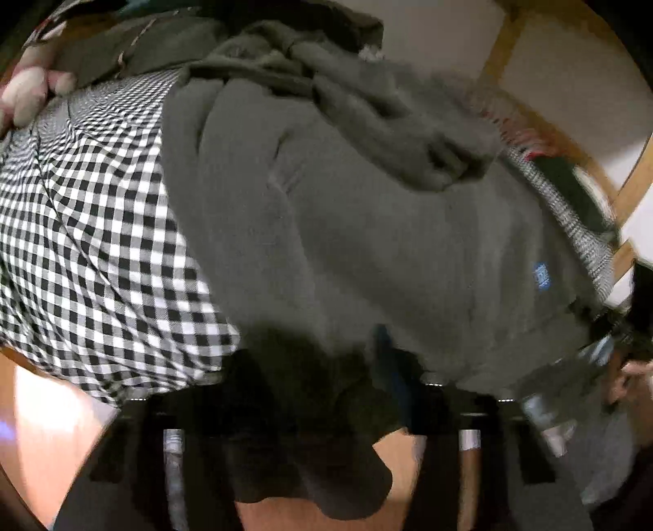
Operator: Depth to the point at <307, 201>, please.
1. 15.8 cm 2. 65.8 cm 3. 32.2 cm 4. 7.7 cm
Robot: 1.
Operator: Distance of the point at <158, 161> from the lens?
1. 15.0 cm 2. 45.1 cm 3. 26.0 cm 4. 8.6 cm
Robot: 1.
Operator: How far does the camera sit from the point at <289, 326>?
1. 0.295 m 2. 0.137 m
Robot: 2.
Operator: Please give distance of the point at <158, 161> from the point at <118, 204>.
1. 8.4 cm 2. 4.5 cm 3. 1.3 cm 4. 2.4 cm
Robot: 2.
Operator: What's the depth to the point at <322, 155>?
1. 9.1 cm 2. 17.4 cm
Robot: 2.
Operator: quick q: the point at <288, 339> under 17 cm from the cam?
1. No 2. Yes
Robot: 2.
